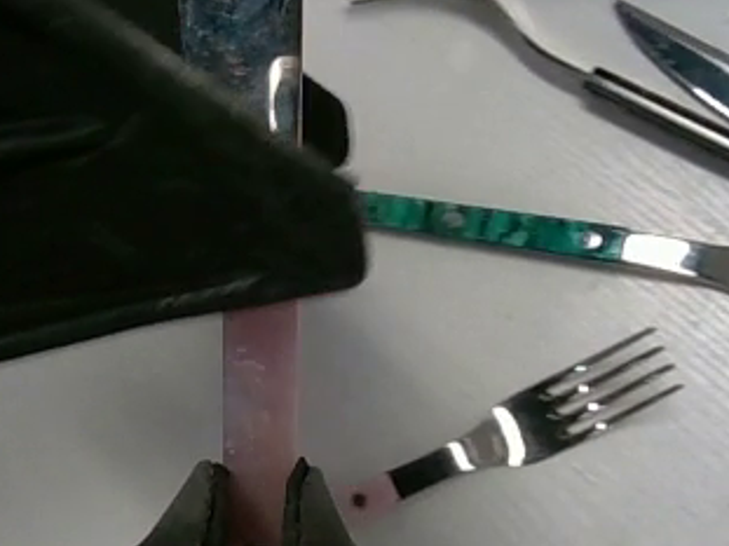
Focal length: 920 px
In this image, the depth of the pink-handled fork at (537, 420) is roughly 0.307 m.
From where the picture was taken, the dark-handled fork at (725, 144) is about 0.304 m away.
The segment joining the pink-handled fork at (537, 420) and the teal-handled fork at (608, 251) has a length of 0.059 m.
